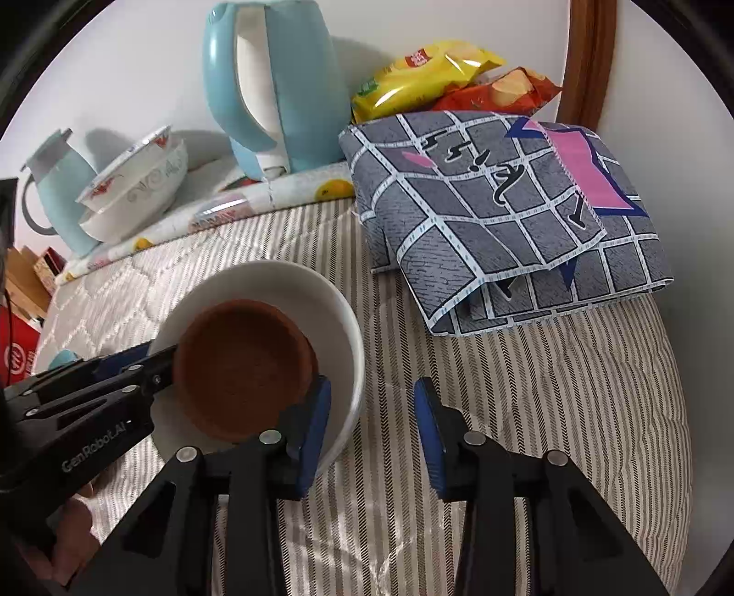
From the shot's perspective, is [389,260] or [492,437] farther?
[389,260]

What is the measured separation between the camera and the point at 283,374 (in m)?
0.125

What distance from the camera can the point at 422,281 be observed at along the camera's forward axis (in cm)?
14.2

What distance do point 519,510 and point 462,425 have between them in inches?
3.93

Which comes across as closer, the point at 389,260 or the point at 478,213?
the point at 478,213

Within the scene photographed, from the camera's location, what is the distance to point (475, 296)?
17.0 cm

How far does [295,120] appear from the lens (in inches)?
8.30

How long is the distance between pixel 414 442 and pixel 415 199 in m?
0.136

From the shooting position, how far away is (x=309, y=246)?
0.734 feet

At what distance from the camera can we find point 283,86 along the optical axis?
18.2 cm

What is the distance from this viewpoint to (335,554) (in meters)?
0.115

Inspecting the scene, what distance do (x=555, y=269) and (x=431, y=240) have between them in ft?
0.362

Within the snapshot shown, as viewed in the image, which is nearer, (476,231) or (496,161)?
(476,231)

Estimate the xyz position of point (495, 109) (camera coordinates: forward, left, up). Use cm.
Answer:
(18.9, -11.1, 18.4)

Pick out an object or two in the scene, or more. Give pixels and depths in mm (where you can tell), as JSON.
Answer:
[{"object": "white bowl", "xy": [330, 303], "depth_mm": 132}, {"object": "light blue kettle", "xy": [271, 87], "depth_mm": 177}, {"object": "folded grey checked cloth", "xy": [505, 206], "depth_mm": 176}, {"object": "teal jug", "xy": [55, 193]}]

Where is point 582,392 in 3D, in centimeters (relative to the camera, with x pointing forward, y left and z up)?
(14.3, -13.8, -5.3)

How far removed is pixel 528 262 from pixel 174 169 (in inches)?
15.21

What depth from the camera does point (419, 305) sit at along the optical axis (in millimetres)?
148
